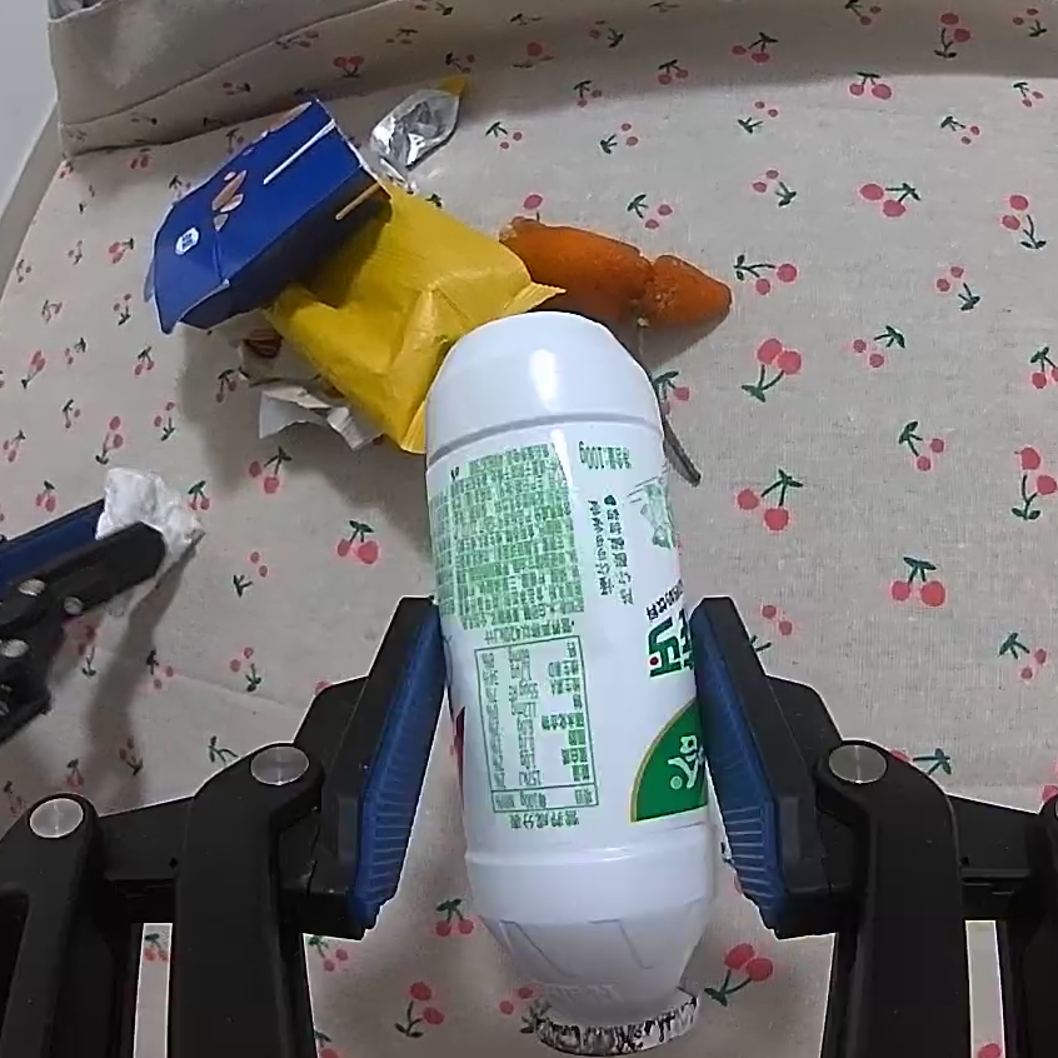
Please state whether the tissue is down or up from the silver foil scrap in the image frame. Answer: down
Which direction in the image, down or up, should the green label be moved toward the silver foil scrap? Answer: up
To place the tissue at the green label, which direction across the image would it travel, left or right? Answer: right
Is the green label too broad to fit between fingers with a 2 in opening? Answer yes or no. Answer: no
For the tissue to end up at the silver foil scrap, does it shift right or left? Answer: right
